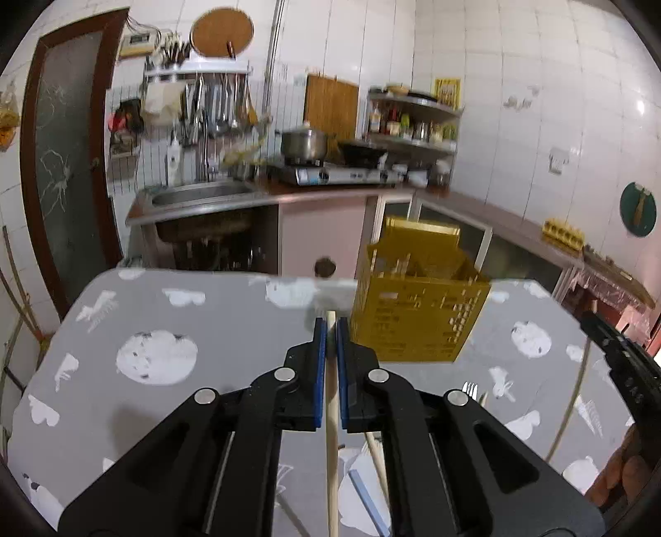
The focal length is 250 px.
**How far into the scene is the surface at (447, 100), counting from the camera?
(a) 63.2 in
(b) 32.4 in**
a

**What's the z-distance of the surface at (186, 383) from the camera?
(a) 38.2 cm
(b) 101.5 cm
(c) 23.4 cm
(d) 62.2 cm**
c

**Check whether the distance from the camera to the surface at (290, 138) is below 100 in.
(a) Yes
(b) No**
a

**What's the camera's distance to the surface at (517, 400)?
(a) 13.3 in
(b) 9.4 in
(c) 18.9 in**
b

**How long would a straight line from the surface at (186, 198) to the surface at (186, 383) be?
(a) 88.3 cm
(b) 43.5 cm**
a

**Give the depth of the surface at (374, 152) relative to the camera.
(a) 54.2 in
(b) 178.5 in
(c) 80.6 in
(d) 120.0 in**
a

